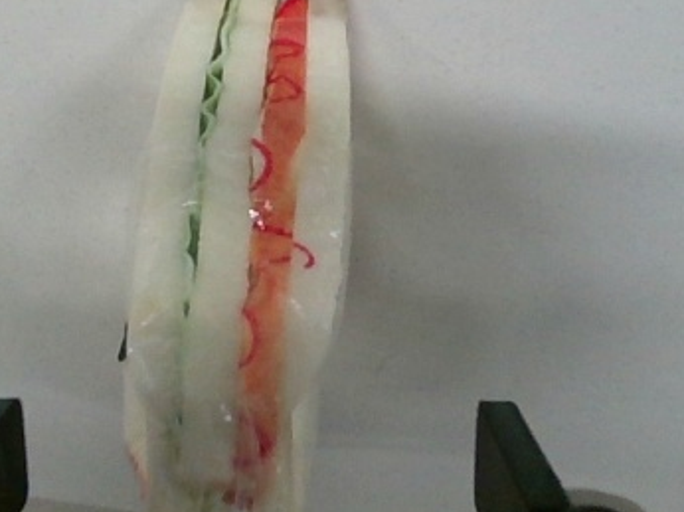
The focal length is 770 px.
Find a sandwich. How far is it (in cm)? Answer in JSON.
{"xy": [246, 275], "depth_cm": 17.7}
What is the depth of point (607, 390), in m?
0.27
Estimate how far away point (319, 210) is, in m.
0.19
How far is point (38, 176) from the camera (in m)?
0.24
